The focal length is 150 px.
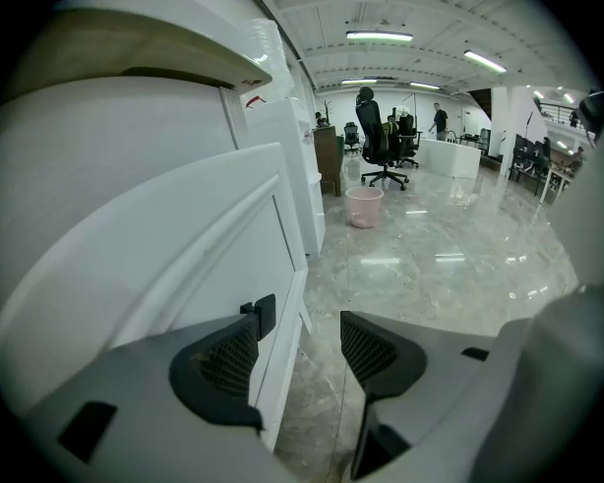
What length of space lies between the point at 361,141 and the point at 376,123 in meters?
5.04

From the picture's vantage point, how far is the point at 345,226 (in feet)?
3.79

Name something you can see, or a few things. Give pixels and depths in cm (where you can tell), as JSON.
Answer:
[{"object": "small black handle", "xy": [261, 312]}, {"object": "pink bin", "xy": [363, 207], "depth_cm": 97.9}]

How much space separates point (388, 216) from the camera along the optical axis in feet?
3.80

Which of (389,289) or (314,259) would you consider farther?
(314,259)

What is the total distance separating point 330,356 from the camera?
48.2 cm

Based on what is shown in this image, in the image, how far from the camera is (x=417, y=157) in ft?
8.56

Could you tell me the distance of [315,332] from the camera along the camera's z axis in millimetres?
571

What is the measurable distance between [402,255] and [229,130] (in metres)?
0.99

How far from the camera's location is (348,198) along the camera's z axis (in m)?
1.01

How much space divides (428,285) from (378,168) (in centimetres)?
265.8

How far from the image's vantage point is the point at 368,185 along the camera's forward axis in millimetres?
1859

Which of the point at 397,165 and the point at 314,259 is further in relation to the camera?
the point at 397,165

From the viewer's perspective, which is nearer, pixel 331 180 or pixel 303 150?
pixel 303 150

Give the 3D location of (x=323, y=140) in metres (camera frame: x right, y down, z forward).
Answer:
(0.212, -1.012, 1.304)

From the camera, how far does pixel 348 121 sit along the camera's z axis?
4.78 meters

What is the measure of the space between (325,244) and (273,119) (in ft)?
2.59

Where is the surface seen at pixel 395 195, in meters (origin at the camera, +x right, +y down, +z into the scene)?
(1.064, -0.525, 1.481)
